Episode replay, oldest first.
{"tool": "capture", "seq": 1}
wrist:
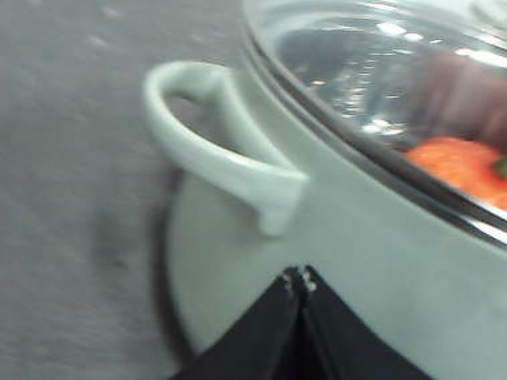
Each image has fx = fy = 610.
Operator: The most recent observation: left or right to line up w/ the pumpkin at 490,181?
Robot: Right.
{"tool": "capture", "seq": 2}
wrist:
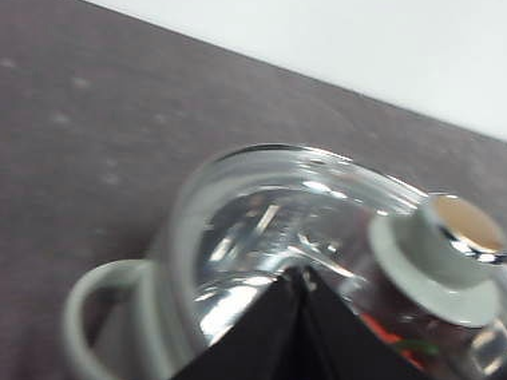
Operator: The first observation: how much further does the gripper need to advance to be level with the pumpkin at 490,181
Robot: About 14.3 cm.
